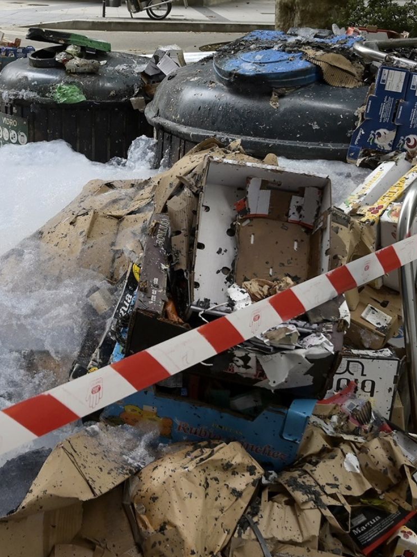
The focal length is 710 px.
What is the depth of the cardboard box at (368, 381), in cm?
257.6
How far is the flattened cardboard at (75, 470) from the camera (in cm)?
195.6
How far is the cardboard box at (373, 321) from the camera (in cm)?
276.8
